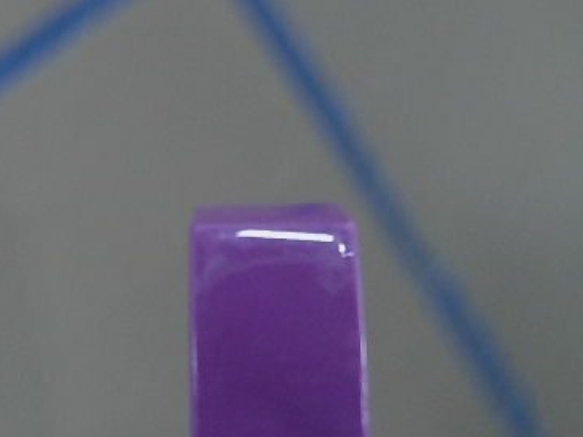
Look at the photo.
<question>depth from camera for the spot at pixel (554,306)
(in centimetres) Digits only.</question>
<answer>29</answer>
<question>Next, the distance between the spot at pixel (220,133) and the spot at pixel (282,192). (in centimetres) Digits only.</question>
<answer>3</answer>
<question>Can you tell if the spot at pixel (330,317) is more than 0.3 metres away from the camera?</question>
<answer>no</answer>
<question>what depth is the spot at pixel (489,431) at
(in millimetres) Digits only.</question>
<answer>282</answer>
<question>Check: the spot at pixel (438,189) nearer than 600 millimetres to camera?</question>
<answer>yes</answer>
